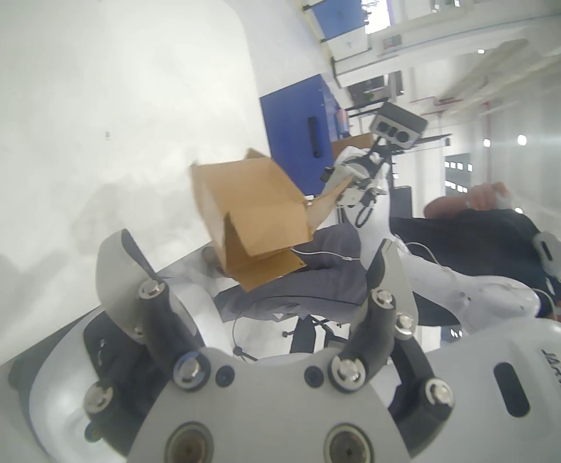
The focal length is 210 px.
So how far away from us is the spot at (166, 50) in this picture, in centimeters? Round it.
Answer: roughly 37 centimeters
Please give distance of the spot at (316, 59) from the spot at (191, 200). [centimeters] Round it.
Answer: roughly 548 centimeters
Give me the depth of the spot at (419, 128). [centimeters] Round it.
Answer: roughly 26 centimeters
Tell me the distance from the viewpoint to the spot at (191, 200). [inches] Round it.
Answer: roughly 16 inches
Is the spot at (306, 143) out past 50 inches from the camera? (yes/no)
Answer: no
